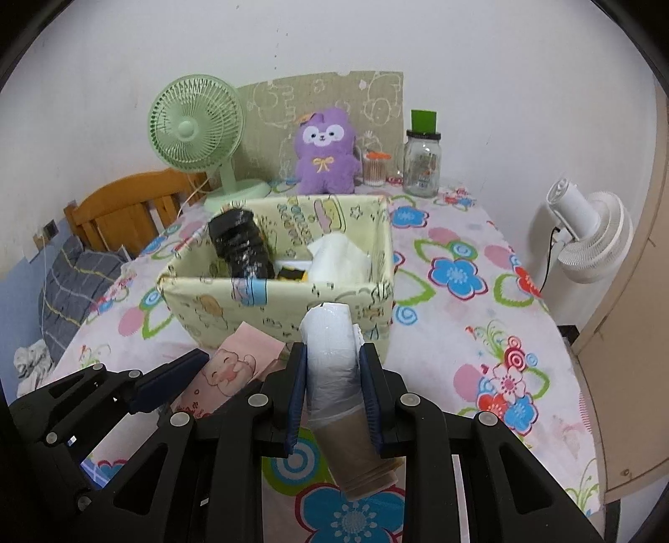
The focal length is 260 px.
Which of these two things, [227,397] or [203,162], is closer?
[227,397]

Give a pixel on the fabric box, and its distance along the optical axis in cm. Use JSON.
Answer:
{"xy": [234, 309], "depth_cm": 18.5}

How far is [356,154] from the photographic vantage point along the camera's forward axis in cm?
55.5

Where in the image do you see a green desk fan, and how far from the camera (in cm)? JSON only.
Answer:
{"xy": [197, 130], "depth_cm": 36.9}

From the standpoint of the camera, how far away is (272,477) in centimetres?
15.2

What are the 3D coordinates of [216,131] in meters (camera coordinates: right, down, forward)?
(-0.217, -0.290, 0.384)

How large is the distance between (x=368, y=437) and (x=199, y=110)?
52.7 cm

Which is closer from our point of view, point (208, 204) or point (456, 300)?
point (456, 300)

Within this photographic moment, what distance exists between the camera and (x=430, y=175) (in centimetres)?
46.2

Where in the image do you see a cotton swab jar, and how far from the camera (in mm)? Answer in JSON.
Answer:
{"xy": [376, 167], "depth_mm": 529}

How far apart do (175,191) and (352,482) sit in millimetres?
849

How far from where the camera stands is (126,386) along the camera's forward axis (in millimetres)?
92

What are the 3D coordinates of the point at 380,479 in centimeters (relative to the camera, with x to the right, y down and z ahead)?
(2.2, 8.7, 9.1)

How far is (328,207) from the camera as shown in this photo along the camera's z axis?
0.918 ft

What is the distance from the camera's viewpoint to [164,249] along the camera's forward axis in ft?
1.430

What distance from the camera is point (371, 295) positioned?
0.160m

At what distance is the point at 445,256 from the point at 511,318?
134mm

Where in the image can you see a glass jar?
(422, 165)

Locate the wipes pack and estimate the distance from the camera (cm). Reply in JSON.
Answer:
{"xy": [234, 368], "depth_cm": 12.8}

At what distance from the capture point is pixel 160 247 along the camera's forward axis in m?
0.443

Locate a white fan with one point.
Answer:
[586,238]

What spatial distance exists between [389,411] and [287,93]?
26.69 inches

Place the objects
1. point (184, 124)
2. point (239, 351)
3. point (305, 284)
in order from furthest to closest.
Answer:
point (184, 124)
point (305, 284)
point (239, 351)
